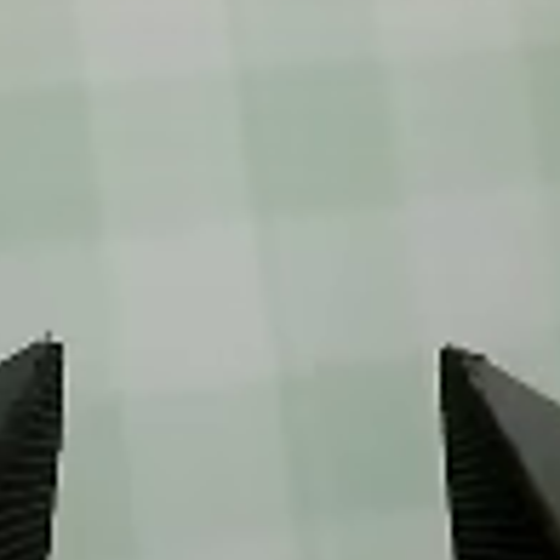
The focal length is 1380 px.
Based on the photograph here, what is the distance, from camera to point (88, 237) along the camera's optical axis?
1.103ft

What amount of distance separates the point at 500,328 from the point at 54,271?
11.6 centimetres

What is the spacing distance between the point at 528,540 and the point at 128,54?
264 mm

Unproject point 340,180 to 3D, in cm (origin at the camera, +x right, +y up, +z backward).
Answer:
(1.5, 2.6, -35.1)

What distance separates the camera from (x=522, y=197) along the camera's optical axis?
36.2 centimetres

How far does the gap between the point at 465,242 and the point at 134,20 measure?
103 mm

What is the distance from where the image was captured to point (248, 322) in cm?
34.4

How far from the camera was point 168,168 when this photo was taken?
341 millimetres

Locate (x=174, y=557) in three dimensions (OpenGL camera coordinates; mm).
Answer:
(-26, -67, -339)

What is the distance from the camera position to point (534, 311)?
361mm

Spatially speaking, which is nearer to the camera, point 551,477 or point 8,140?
point 551,477

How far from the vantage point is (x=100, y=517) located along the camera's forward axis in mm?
335

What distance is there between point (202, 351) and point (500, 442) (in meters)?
0.243

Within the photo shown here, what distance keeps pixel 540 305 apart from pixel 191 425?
3.81 inches

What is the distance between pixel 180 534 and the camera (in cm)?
33.9

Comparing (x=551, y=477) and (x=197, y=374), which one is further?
(x=197, y=374)

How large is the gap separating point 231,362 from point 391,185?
0.062 metres

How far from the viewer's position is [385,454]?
0.351 meters

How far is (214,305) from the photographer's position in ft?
1.124

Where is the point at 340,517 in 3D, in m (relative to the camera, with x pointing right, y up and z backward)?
(0.015, -0.059, -0.348)
